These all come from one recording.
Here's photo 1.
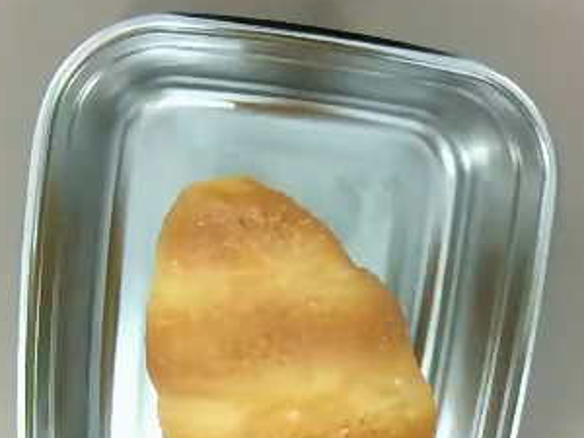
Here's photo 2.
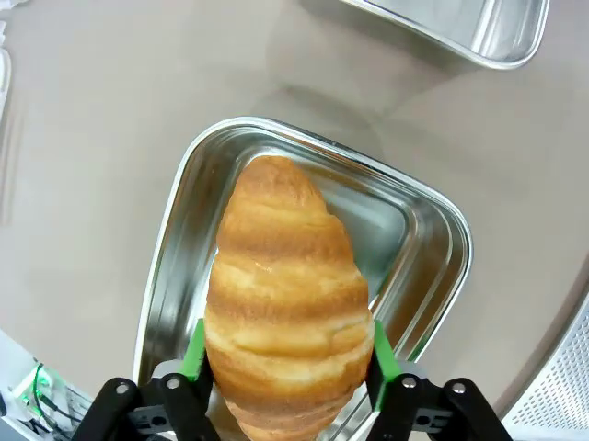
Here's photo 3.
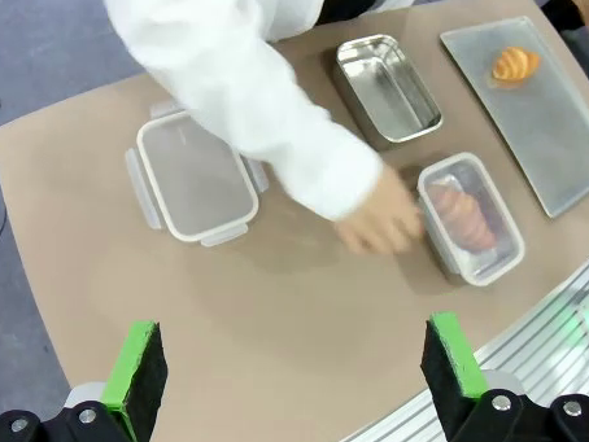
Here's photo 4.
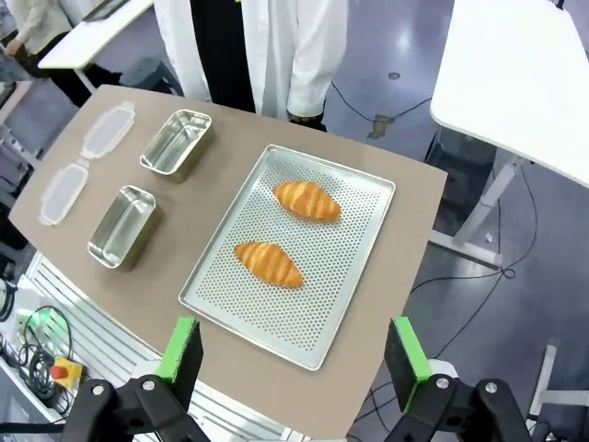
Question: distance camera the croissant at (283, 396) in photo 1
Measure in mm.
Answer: 105 mm

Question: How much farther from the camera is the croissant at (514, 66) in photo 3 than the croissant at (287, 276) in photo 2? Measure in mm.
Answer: 722 mm

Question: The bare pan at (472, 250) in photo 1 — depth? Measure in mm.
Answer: 205 mm

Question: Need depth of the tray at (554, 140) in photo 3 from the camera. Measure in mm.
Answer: 841 mm

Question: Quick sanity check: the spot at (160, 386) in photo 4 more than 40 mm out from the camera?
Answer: yes

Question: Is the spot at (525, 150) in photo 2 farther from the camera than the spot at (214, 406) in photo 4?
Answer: no

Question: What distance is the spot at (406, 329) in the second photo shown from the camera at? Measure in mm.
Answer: 155 mm

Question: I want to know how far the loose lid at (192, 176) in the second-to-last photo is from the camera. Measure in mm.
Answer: 632 mm

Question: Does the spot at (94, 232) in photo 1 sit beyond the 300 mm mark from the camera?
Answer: no

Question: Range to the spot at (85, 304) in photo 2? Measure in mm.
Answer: 222 mm

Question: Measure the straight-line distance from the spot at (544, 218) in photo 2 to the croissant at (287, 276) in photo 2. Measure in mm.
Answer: 173 mm

